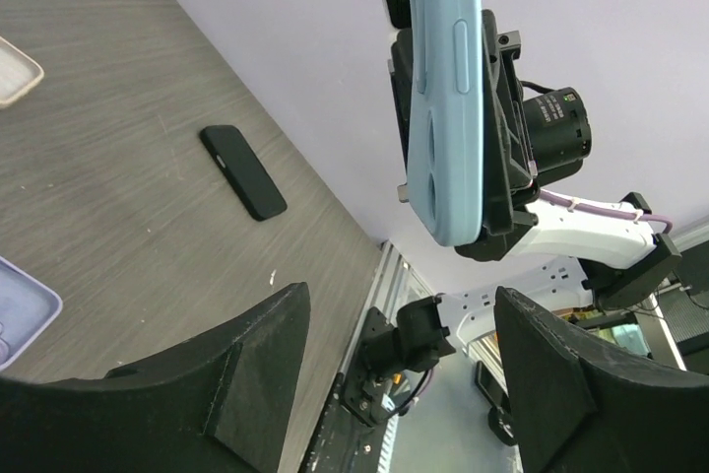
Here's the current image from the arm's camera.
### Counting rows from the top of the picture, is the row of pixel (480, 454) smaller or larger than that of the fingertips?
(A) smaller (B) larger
B

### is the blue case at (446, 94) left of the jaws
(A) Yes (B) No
B

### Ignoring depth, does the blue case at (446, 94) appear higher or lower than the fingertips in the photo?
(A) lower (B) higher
B

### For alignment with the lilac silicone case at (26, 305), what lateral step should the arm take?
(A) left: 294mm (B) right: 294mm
A

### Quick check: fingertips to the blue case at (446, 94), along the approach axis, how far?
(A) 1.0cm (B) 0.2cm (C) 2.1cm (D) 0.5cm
C

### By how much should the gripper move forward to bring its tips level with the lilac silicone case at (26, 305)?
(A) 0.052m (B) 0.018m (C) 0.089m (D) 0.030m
C

